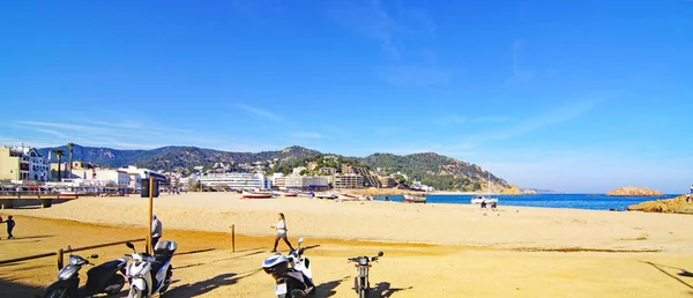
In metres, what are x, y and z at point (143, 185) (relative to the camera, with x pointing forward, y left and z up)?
(10.47, 5.06, -0.91)

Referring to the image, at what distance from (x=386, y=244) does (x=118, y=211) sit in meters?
24.1

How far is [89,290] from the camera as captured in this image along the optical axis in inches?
307

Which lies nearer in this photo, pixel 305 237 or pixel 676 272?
pixel 676 272

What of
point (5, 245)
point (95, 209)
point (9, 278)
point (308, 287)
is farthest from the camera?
point (95, 209)

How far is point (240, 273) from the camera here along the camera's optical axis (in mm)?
10906

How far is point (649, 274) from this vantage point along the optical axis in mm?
10773

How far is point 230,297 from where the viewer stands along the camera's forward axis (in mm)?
8375

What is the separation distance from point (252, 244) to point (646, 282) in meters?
13.0

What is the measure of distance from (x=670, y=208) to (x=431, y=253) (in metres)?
54.8

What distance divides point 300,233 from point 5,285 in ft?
42.1

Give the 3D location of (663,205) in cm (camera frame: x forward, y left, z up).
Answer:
(5703, -4315, -762)

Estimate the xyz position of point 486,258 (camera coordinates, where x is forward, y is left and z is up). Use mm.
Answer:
(13680, -4582, -3563)

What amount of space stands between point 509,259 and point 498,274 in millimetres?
2929

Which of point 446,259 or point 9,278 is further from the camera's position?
point 446,259

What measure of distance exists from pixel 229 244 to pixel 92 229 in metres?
10.7

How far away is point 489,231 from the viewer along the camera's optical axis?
882 inches

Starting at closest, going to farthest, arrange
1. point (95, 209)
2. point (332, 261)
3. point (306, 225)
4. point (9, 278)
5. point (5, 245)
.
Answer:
point (9, 278)
point (332, 261)
point (5, 245)
point (306, 225)
point (95, 209)

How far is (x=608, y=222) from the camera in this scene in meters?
29.1

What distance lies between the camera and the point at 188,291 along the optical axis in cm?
895

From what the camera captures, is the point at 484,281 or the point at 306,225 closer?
the point at 484,281

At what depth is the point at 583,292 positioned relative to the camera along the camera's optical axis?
8.91 meters

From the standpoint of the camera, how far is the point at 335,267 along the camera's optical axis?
1175 centimetres
